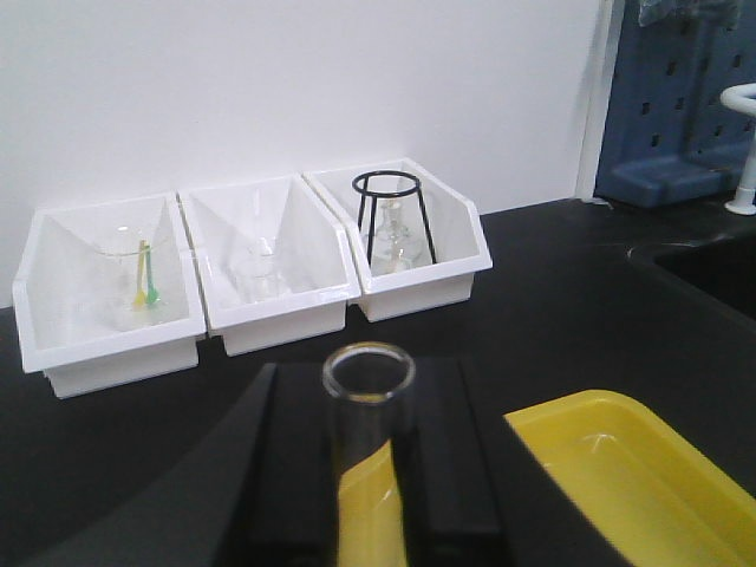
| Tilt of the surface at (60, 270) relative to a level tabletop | 83 degrees |
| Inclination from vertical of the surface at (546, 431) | 16 degrees |
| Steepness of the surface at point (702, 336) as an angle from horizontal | 0 degrees |
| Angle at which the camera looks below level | 30 degrees |
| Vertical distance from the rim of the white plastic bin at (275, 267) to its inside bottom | 0.105 metres |
